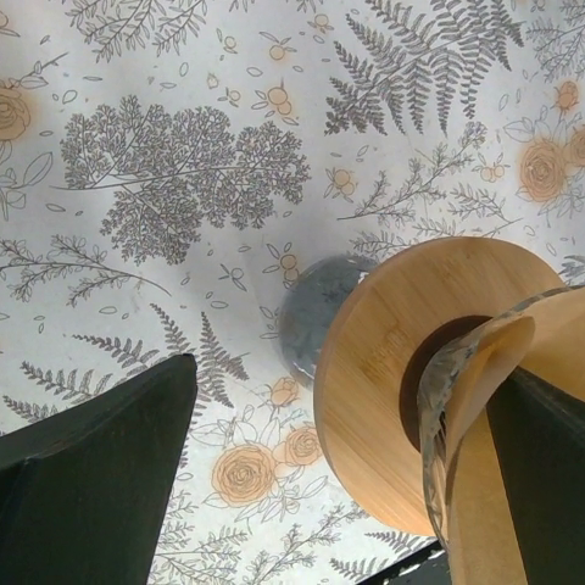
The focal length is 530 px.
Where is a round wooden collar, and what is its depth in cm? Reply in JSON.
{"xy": [451, 280], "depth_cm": 19.4}
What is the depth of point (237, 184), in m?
0.300
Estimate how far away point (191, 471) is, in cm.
31.3
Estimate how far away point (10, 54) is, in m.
0.254
